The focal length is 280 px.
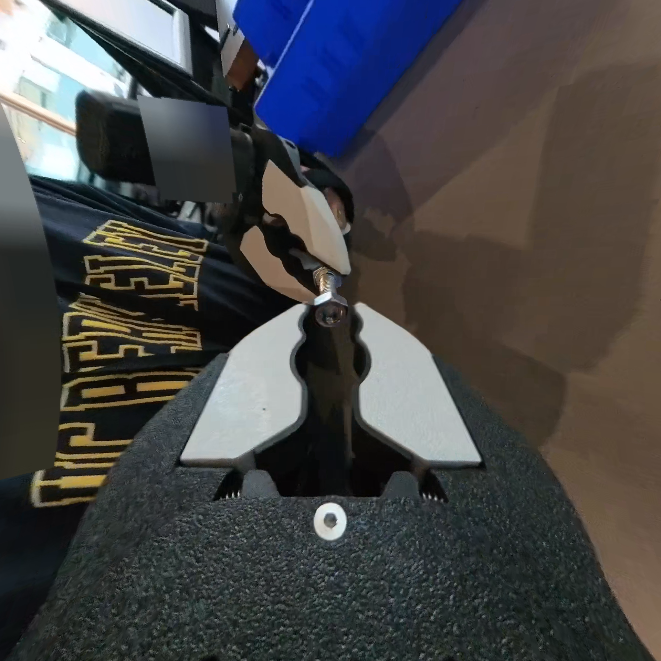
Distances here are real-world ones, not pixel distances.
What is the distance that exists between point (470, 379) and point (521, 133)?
166 millimetres

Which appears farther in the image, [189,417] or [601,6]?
[601,6]

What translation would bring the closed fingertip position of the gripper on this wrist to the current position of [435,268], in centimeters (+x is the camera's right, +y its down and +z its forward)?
(8.1, -3.7, 7.0)

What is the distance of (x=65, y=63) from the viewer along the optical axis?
10.932 feet

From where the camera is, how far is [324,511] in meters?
0.05

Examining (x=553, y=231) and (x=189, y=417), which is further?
(x=553, y=231)

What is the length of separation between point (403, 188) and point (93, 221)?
0.27 m

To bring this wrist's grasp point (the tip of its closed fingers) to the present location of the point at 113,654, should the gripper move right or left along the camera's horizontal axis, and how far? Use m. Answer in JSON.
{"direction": "left", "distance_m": 0.028}

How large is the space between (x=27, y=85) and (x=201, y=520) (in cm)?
549.9

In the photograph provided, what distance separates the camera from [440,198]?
0.22 meters

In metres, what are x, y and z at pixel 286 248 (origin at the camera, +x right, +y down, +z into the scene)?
(-0.031, -0.059, 0.200)

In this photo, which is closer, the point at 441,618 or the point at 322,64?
the point at 441,618

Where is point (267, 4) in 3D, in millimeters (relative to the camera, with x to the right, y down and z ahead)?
(-75, -386, 329)

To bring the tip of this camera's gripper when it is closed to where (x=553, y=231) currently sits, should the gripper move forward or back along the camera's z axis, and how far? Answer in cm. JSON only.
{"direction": "forward", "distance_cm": 2.2}

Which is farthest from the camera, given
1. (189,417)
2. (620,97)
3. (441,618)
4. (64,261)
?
(64,261)

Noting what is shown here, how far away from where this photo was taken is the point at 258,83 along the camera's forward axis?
0.50m

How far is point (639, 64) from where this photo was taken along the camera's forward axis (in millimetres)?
147

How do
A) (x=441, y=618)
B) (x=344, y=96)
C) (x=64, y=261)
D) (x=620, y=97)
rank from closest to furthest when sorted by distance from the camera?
(x=441, y=618), (x=620, y=97), (x=64, y=261), (x=344, y=96)

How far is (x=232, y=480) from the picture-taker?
0.06m

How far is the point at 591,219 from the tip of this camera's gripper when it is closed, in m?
0.15

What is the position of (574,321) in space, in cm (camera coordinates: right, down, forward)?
(13.4, -0.5, 15.2)

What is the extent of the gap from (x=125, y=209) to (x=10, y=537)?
28.5cm

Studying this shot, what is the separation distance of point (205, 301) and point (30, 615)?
0.19 m

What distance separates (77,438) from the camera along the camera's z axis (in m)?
0.16

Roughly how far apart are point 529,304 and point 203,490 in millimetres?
189

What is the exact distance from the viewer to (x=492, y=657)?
0.04m

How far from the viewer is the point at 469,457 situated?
0.06 m
